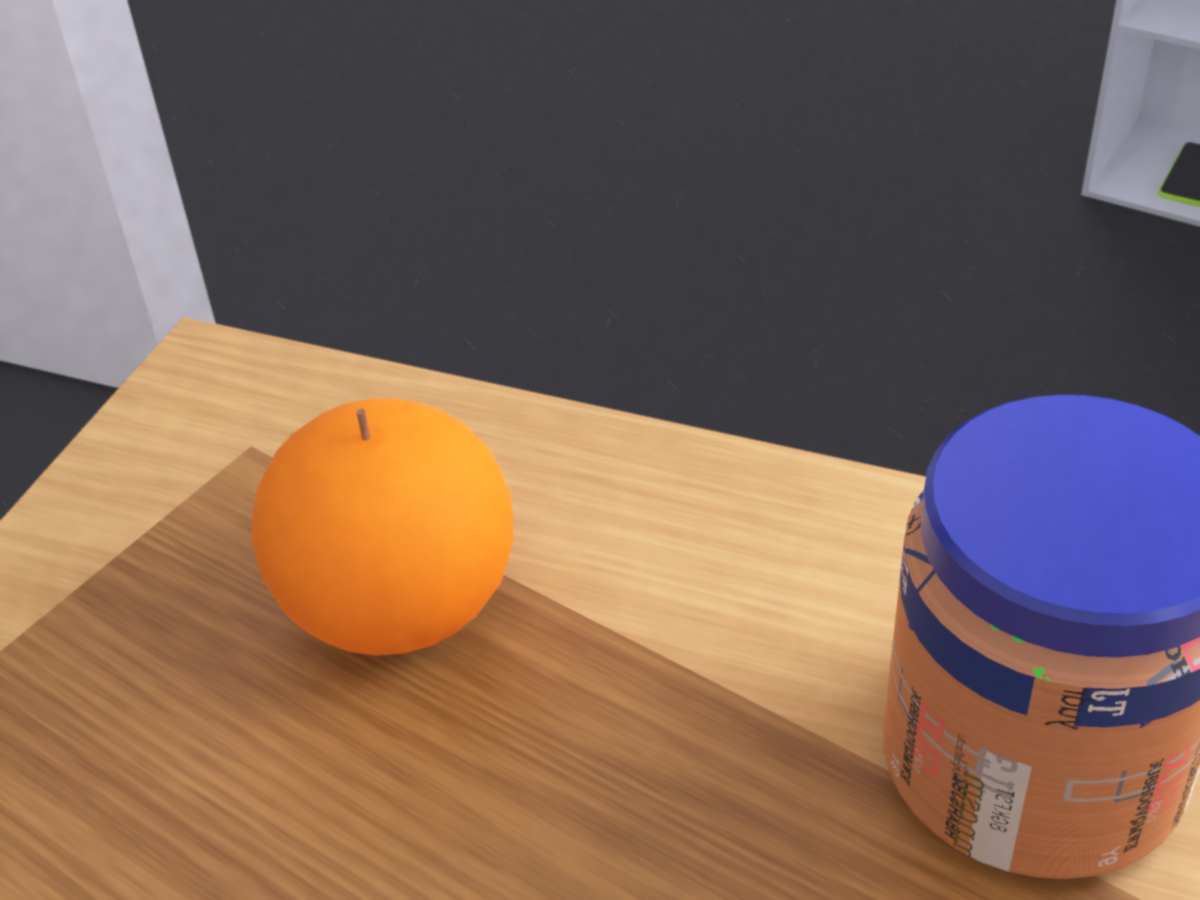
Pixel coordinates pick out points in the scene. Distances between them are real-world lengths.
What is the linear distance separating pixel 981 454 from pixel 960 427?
0.012m

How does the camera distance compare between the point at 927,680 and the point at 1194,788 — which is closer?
the point at 927,680

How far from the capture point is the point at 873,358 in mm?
1966

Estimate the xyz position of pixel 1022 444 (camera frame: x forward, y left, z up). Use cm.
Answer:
(40.1, -10.5, 0.1)

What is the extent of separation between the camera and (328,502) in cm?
45.4

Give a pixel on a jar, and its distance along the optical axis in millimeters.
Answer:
[1051,637], 367 millimeters

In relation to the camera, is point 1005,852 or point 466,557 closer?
point 1005,852

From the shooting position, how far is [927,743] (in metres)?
0.417

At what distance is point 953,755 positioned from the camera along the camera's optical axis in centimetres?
41.0

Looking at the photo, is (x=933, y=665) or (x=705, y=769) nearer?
(x=933, y=665)

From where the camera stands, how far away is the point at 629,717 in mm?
477

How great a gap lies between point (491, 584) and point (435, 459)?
4.3 cm

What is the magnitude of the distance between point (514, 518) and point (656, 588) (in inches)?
2.27

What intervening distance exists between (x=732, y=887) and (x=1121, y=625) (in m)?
0.135

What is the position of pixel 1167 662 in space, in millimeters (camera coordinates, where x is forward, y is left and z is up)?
(371, -131, -49)

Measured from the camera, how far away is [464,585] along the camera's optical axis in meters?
0.466

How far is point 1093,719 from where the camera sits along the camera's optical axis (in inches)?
14.87

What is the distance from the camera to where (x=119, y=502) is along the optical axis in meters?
0.556
